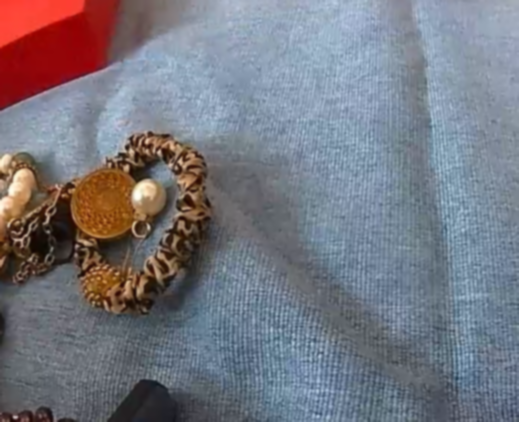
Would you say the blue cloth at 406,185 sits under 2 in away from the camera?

No.

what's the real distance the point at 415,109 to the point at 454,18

Roughly 2.6 in in a straight line.

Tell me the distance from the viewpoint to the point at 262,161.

6.0 in or so.

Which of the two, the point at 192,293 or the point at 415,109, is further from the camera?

The point at 415,109 is more distant.

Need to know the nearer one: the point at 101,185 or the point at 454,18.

I'd say the point at 101,185.

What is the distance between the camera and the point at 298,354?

It's roughly 4.3 in from the lens.

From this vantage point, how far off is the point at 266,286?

It's 4.8 in away.

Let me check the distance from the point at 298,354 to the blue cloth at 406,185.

~2.4 in

